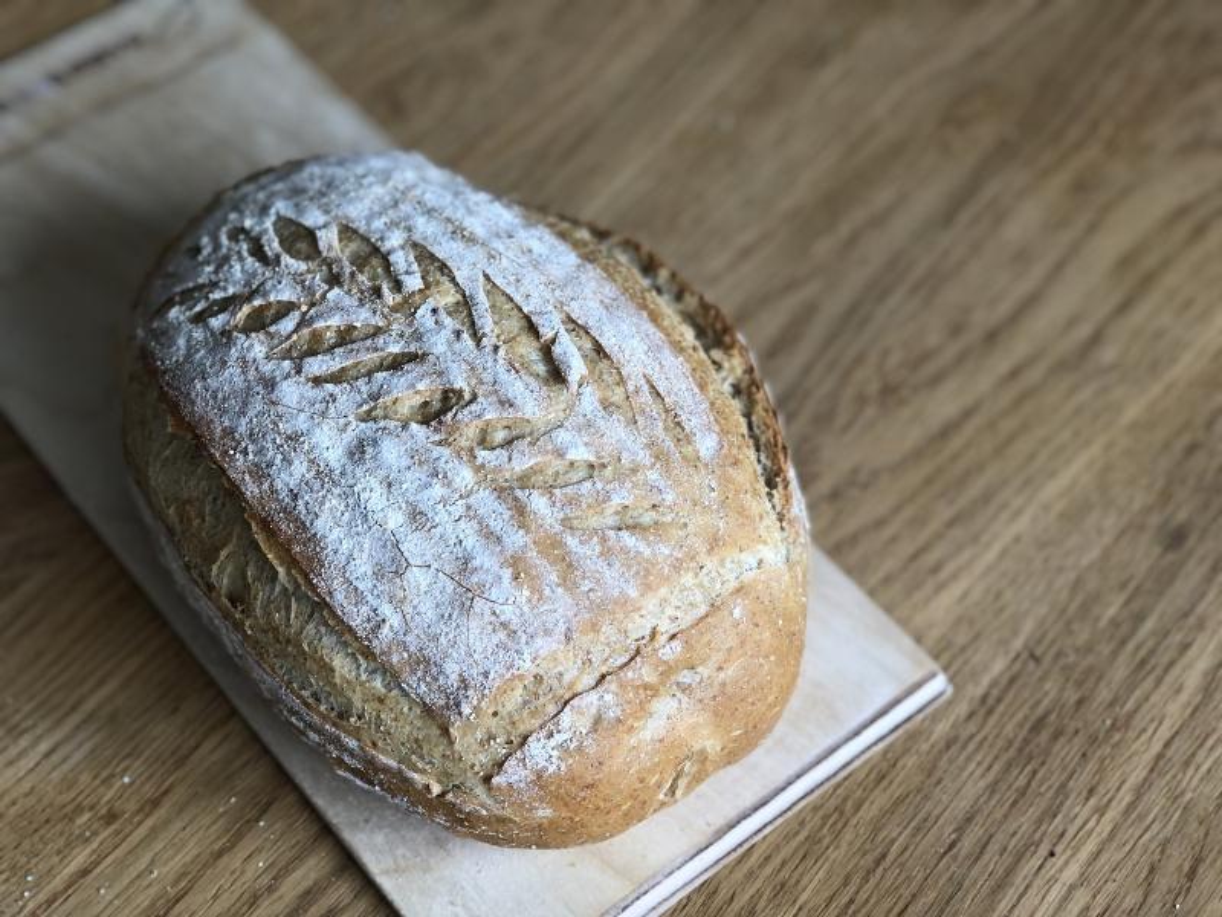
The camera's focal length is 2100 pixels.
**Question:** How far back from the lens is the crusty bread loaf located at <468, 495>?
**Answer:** 59.8 centimeters

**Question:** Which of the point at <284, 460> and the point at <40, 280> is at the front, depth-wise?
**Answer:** the point at <284, 460>

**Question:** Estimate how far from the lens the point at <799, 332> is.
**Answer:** 76.9 centimeters

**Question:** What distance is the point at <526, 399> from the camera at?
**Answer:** 60.9 centimeters

